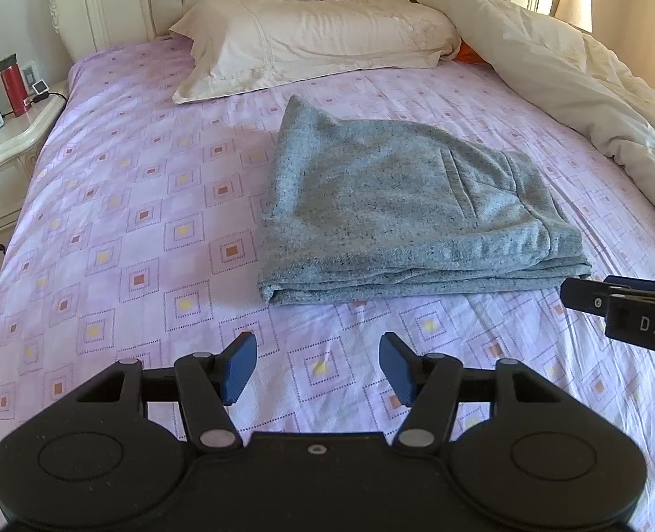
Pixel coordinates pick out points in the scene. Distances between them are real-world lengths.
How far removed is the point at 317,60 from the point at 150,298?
21.26 inches

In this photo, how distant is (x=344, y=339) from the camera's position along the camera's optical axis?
0.23 m

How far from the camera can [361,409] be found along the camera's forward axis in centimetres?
19.5

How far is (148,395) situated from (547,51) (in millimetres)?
835

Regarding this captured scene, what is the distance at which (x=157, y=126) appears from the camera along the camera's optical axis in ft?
1.39

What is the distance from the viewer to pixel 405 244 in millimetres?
222

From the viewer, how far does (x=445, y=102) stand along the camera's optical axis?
1.616 feet

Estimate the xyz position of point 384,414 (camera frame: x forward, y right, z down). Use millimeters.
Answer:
(193, 36, 92)

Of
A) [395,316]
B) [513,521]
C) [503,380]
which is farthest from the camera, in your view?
[395,316]

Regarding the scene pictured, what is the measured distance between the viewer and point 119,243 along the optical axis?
11.03 inches

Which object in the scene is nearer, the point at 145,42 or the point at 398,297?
the point at 398,297

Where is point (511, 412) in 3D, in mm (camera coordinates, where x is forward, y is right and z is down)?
(63, 42, 34)

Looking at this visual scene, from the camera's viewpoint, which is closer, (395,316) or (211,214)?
(395,316)

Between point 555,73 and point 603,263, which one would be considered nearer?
point 603,263

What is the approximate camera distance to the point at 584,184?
37.8 centimetres

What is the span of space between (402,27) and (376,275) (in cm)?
65.0

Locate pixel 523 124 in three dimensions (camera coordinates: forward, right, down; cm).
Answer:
(47.3, 34.0, -24.4)

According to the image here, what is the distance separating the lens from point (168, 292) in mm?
248

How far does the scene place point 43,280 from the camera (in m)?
0.25

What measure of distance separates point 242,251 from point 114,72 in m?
0.73

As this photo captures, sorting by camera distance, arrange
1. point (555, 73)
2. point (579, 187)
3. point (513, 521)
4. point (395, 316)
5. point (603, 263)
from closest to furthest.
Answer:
point (513, 521)
point (395, 316)
point (603, 263)
point (579, 187)
point (555, 73)

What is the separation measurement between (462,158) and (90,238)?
39.4 centimetres

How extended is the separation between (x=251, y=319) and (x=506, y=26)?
782 millimetres
